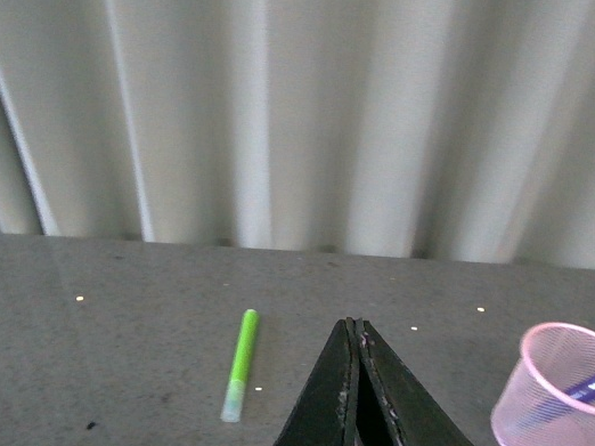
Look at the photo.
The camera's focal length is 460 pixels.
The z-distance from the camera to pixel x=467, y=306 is 21 inches.
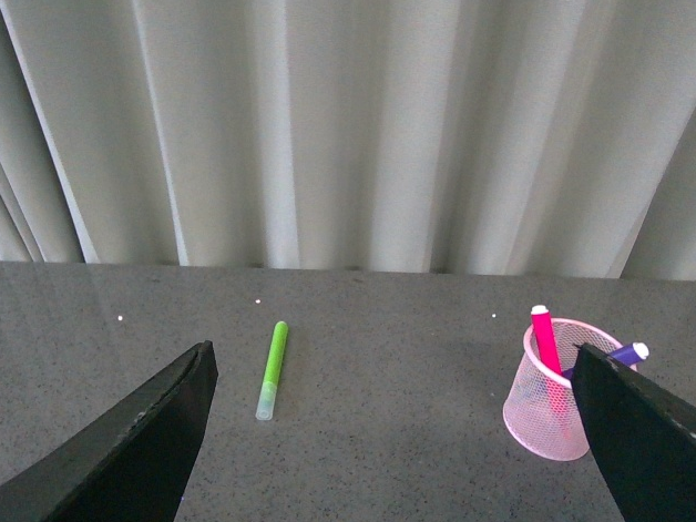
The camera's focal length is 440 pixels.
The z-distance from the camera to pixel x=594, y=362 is 4 inches.
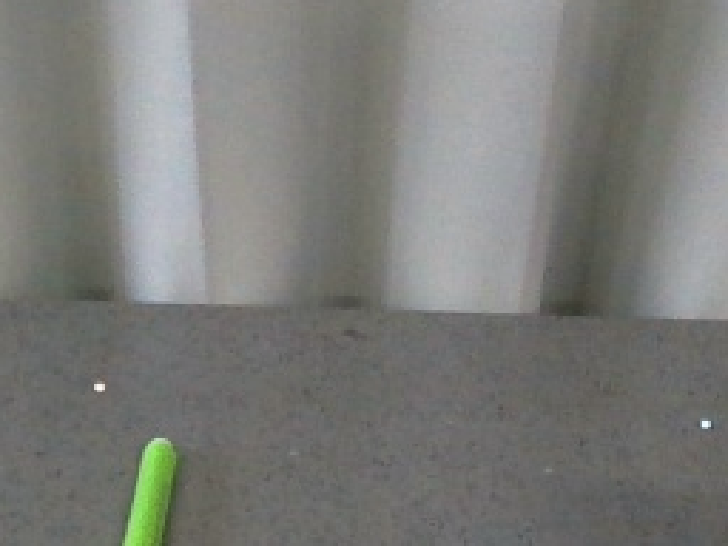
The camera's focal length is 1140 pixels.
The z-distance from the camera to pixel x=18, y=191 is 25 inches.
